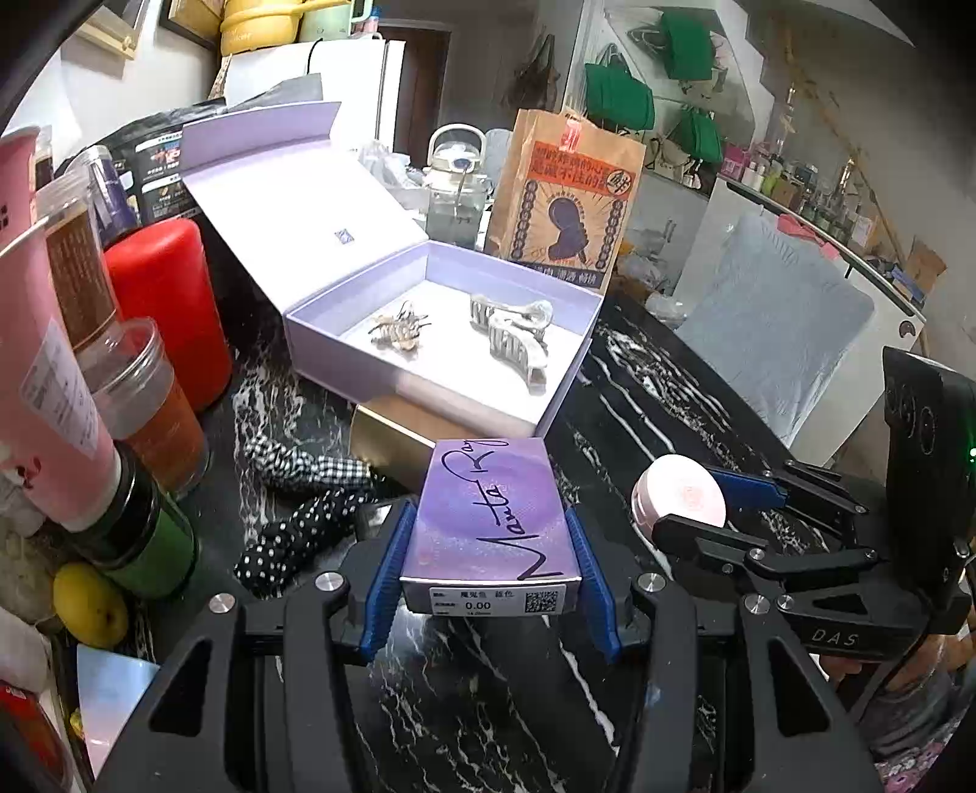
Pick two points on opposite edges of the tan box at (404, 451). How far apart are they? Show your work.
Physical size ≈ 5.0 cm
Endpoints: (392, 478), (424, 408)
Apparent size = √((424 - 392)² + (478 - 408)²) = 77 px
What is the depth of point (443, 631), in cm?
18.3
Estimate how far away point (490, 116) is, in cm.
223.8
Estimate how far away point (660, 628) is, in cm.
6.1
